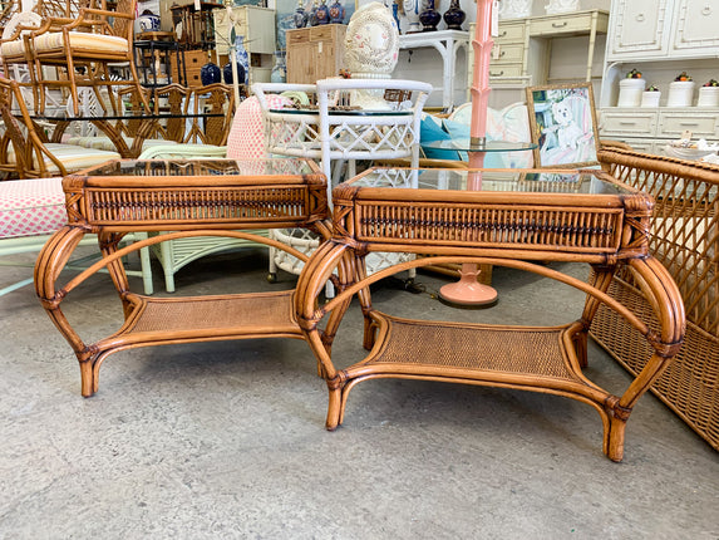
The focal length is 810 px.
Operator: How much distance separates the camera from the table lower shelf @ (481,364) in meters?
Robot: approximately 1.58 m
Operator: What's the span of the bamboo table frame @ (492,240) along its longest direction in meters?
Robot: approximately 0.69 m
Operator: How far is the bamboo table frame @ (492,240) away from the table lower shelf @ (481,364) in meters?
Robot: approximately 0.27 m
